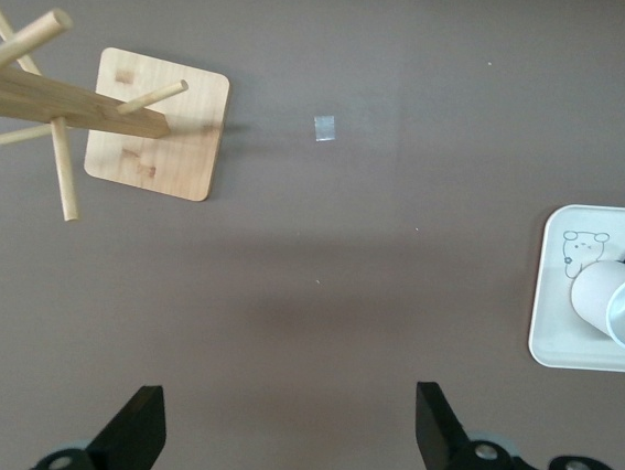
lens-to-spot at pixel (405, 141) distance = 53.4 centimeters
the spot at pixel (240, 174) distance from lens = 54.7 centimeters
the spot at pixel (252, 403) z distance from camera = 59.7 centimeters
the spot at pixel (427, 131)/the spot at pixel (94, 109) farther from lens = the spot at pixel (427, 131)
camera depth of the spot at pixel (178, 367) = 59.2 centimeters
